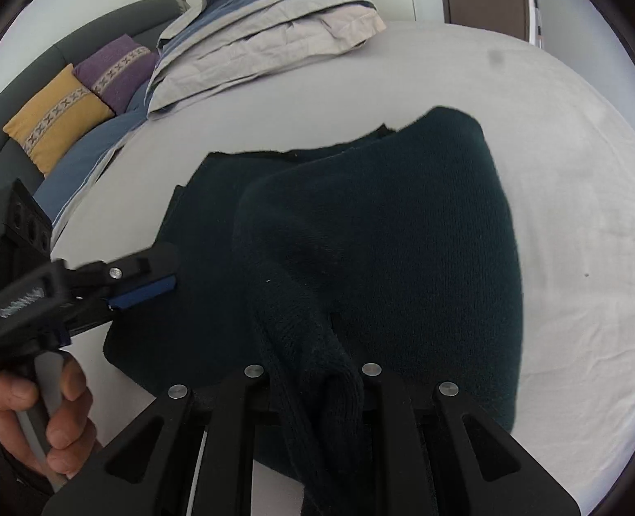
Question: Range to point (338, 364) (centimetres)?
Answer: 7.9

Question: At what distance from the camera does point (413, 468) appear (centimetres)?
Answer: 3.9

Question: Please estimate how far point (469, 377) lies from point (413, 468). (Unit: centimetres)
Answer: 6.8

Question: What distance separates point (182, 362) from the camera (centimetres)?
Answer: 13.0

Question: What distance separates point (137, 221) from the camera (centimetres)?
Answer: 24.8

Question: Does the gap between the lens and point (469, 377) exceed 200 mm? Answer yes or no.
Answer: no

